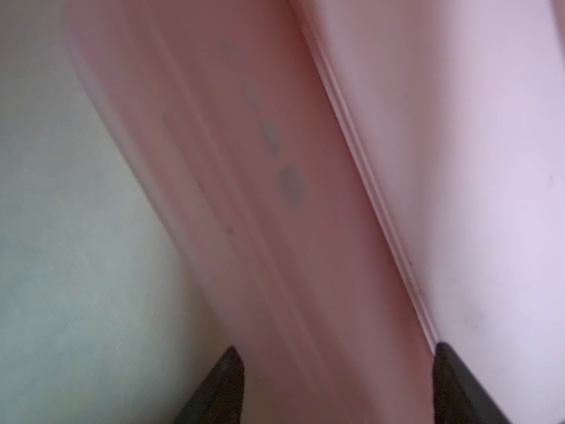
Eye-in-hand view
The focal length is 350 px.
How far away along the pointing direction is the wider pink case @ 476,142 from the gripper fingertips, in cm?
3.1
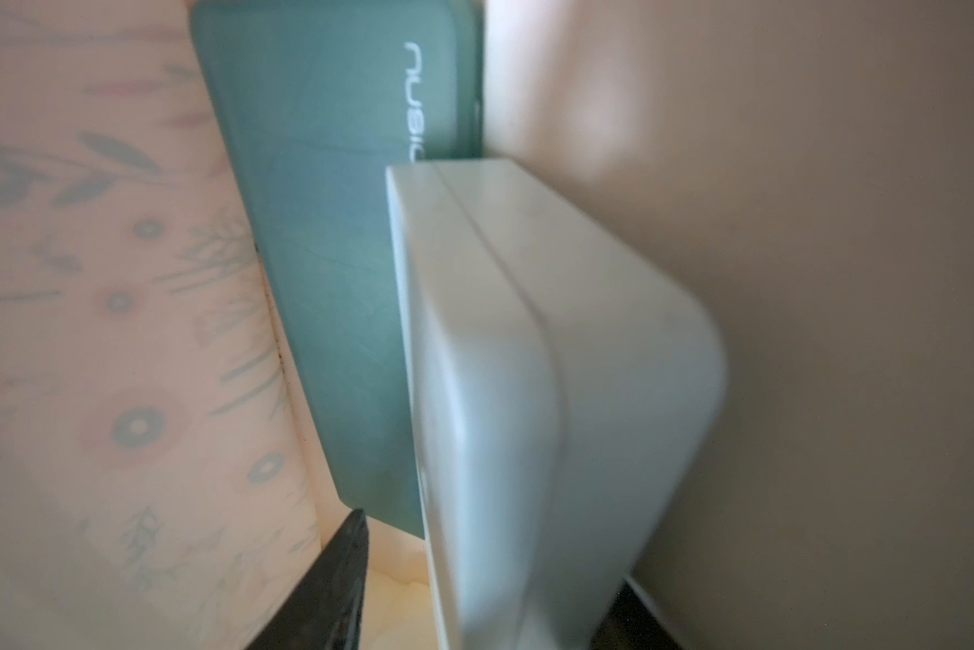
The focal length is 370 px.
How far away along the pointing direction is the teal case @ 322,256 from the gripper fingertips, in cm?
3.5
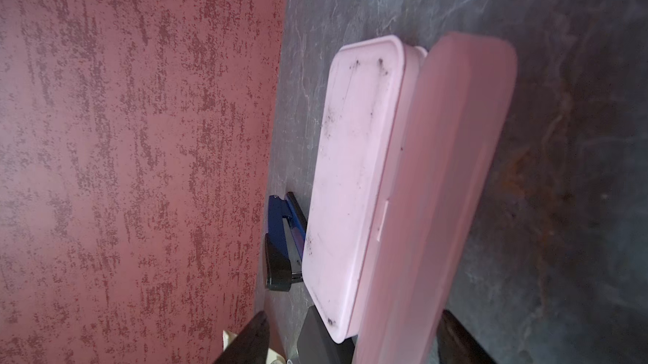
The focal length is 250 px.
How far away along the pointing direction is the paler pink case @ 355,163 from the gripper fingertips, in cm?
9.0
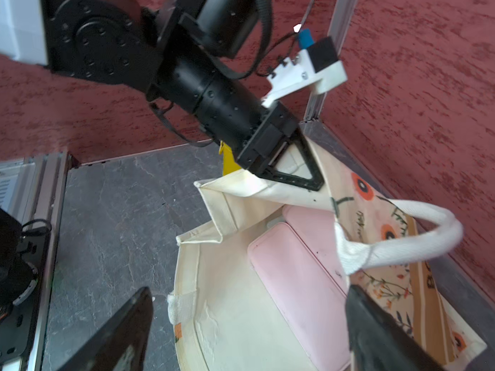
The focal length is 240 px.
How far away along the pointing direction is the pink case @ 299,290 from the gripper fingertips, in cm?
19.1
